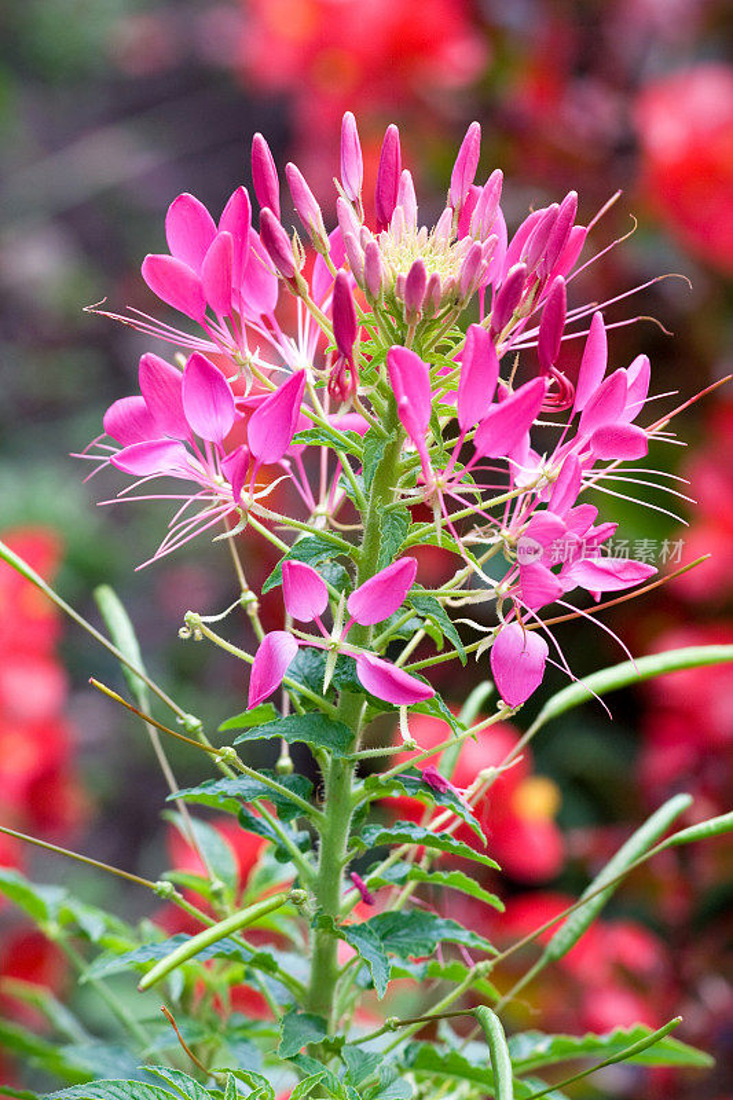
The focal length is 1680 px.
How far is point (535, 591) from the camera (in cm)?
39.0
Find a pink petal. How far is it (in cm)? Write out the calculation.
Location: (476, 377)
Edge pixels: (468, 431), (482, 327)
Apparent size = sqrt((482 - 468)^2 + (431 - 327)^2) = 105 px
Physical size: about 2.4 cm
Distance from the camera = focal length * physical size / apparent size = 1680 * 2.4 / 105 = 38.4 cm
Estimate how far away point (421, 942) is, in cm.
42.1
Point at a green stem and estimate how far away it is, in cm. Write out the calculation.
Location: (344, 766)
Edge pixels: (316, 1014), (394, 403)
Apparent size = sqrt((394 - 316)^2 + (1014 - 403)^2) = 616 px
Physical size: about 15.9 cm
Distance from the camera = focal length * physical size / apparent size = 1680 * 15.9 / 616 = 43.4 cm
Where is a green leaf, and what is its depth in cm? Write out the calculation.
Location: (600, 1047)
Edge pixels: (509, 1048), (708, 1055)
Apparent size = sqrt((708 - 509)^2 + (1055 - 1048)^2) = 199 px
Physical size: about 5.3 cm
Distance from the camera = focal length * physical size / apparent size = 1680 * 5.3 / 199 = 44.7 cm
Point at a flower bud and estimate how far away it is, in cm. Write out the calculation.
Location: (351, 158)
Edge pixels: (348, 112), (354, 201)
Apparent size = sqrt((354 - 348)^2 + (201 - 112)^2) = 89 px
Physical size: about 2.3 cm
Distance from the camera = focal length * physical size / apparent size = 1680 * 2.3 / 89 = 43.4 cm
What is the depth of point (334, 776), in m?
0.434
